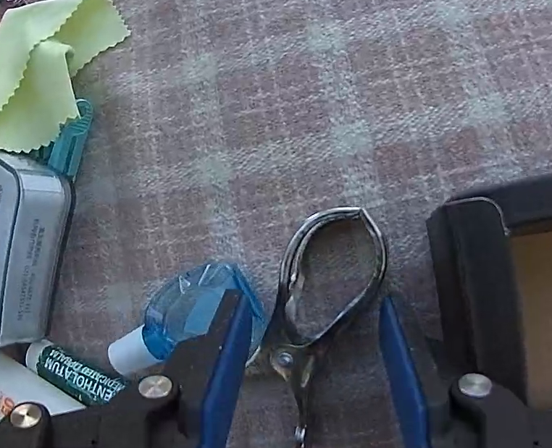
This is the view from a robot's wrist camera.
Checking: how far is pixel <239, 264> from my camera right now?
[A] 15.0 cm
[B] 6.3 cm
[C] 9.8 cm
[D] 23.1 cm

A

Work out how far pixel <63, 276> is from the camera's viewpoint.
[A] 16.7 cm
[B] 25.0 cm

A

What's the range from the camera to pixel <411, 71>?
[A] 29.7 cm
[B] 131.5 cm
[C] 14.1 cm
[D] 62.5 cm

C

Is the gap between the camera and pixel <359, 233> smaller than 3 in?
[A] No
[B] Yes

A

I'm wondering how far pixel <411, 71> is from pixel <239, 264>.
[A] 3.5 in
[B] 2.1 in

A

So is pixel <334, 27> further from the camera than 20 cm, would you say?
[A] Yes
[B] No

B

